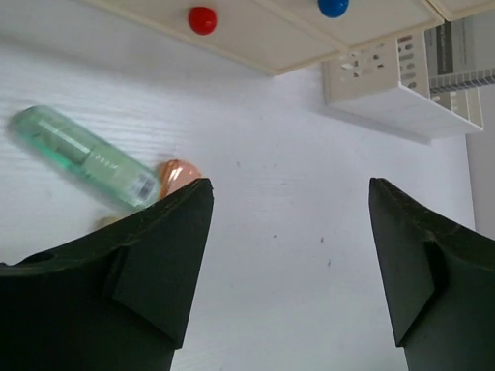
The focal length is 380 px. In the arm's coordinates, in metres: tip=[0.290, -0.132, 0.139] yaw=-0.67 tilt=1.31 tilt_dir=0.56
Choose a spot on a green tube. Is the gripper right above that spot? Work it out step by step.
Green tube: at (81, 153)
Spot straight below the gripper: (125, 207)
Error right in the image ≈ -0.033 m
Error up in the image ≈ 0.027 m
Image right, in the arm's axes = (cos(yaw), sin(yaw)) = (cos(-0.67), sin(-0.67)) = (0.784, -0.621)
Image up, in the arm's axes = (-sin(yaw), cos(yaw)) = (0.621, 0.784)
Move = error right * image right + error up * image up = -0.033 * (0.784, -0.621) + 0.027 * (0.621, 0.784) = (-0.009, 0.042) m
Goal = tip + move = (0.290, -0.132) + (-0.009, 0.042) = (0.281, -0.090) m
Distance to move = sqrt((-0.009)^2 + 0.042^2) = 0.043 m
Lined up (within 0.02 m)? 0.043 >= 0.02, so no
